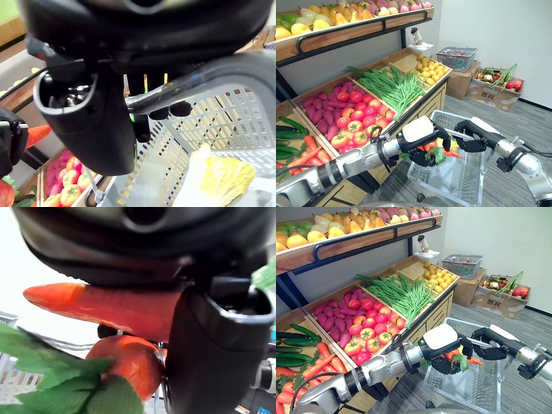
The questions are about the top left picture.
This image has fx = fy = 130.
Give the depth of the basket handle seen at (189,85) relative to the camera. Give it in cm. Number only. 6.3
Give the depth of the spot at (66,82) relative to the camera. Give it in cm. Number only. 6.0
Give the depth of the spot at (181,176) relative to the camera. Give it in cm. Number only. 32.2
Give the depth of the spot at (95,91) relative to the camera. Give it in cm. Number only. 5.4
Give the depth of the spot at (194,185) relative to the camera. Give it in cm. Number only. 25.5
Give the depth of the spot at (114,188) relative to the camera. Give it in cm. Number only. 23.4
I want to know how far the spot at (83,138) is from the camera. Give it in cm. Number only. 6.2
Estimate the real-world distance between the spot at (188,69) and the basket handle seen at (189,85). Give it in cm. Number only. 0.8
